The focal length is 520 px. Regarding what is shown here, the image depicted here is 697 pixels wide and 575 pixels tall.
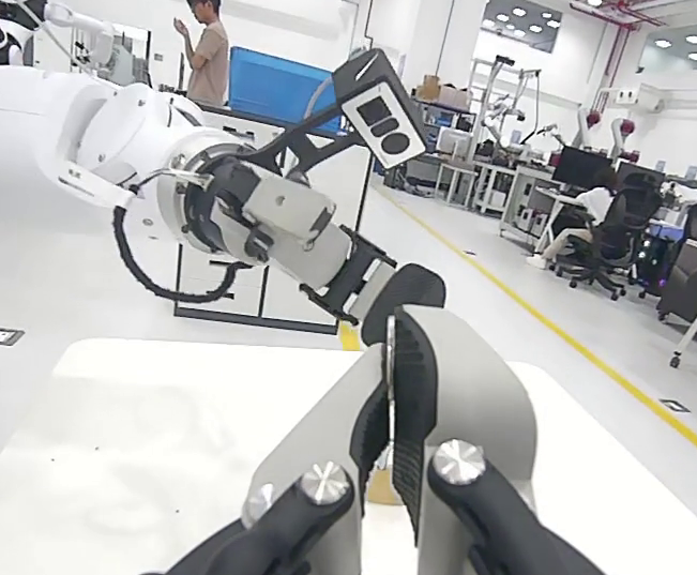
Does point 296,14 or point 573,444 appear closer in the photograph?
point 573,444

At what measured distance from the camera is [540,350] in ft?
9.239

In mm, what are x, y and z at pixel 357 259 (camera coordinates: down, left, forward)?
(-18, -7, 307)

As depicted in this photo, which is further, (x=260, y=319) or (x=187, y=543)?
(x=260, y=319)

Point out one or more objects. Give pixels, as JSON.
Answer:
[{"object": "thin silver key", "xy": [378, 404]}]

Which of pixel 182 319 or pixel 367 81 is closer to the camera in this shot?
pixel 367 81

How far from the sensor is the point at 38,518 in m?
0.333

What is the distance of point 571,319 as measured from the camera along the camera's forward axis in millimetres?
3478

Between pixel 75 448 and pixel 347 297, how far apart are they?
0.915ft

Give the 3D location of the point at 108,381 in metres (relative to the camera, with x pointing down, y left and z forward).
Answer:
(0.094, 0.244, 0.516)

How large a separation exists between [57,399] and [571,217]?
17.025ft

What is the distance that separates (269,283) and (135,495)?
6.516 ft

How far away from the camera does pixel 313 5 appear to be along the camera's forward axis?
641.9 centimetres

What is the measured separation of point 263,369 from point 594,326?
336.4cm

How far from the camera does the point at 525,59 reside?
6.491m

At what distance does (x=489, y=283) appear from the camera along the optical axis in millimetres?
4040

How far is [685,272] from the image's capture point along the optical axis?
3.772 meters

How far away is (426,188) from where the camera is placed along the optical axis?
6635 mm
